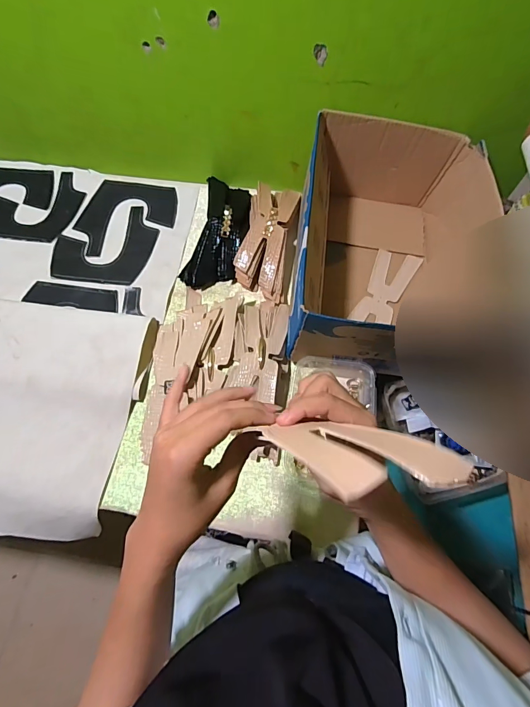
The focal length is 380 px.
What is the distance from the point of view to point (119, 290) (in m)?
0.671

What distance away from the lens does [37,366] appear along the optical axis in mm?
611

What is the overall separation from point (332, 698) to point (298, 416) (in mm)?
144

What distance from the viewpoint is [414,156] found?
1.971 feet

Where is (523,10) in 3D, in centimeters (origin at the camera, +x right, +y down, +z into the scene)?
(31.0, -41.4, 40.1)

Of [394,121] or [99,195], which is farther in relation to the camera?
[99,195]

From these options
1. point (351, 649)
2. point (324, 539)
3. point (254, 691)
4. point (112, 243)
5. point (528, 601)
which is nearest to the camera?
point (254, 691)

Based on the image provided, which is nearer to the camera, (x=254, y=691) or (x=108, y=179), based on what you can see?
(x=254, y=691)

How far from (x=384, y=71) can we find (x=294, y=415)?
20.08 inches

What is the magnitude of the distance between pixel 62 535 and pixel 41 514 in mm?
44

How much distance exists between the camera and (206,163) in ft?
2.325

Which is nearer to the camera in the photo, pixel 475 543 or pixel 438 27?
pixel 438 27

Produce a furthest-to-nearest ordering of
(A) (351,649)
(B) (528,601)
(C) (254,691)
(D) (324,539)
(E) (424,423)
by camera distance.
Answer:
1. (E) (424,423)
2. (D) (324,539)
3. (B) (528,601)
4. (A) (351,649)
5. (C) (254,691)

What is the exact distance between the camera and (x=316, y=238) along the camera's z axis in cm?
52.1

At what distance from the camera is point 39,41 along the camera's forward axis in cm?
53.9

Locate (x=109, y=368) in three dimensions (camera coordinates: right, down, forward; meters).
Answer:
(-0.242, 0.017, 0.599)

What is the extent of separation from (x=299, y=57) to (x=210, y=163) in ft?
0.883

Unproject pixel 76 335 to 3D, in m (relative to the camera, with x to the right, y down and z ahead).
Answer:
(-0.305, -0.036, 0.615)

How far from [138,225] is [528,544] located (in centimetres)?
76.2

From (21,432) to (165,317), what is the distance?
27.2 cm

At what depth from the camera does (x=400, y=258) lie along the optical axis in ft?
2.193

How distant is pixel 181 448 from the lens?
0.832ft

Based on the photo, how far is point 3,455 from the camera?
58.7 centimetres
